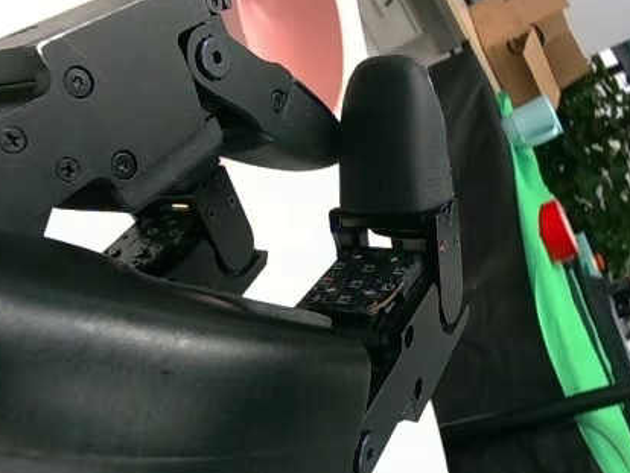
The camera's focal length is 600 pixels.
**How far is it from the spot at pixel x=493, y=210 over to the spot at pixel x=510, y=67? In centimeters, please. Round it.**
136 centimeters.

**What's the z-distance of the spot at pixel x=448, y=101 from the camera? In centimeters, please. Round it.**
107 centimeters.

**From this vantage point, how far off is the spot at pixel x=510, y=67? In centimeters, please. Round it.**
207 centimeters.

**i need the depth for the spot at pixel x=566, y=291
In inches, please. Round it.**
35 inches.

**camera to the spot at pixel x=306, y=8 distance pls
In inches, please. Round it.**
14 inches.

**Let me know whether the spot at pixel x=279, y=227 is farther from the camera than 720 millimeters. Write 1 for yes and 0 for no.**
0

